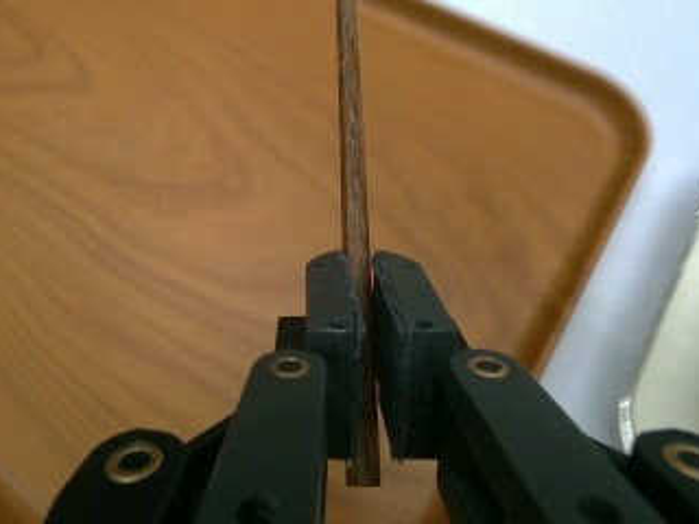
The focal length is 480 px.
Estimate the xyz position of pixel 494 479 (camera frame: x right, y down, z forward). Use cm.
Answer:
(1.7, 2.5, 5.6)

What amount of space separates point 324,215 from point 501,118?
0.297 ft

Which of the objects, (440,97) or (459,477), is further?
(440,97)

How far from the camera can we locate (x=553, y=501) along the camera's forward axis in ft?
0.157

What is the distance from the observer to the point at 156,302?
6.68 inches

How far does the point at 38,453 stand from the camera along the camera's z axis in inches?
5.80

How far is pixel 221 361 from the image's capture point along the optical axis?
16.2 cm

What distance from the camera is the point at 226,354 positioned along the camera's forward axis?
0.163 metres

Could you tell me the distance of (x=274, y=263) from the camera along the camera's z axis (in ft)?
0.584

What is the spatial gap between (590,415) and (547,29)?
0.600 ft

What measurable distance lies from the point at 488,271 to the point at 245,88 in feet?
0.437

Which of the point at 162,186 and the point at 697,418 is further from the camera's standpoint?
the point at 162,186

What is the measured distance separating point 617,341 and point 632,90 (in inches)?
4.80

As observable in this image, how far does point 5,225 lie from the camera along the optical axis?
18.0 cm

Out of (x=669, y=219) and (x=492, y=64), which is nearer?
(x=669, y=219)

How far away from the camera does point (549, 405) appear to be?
6.3cm

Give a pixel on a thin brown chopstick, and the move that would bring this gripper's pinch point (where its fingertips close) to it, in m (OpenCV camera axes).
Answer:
(354, 164), offset (0.000, -0.030, 0.002)

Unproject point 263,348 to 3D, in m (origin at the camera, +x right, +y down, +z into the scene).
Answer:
(-0.030, 0.030, 0.164)
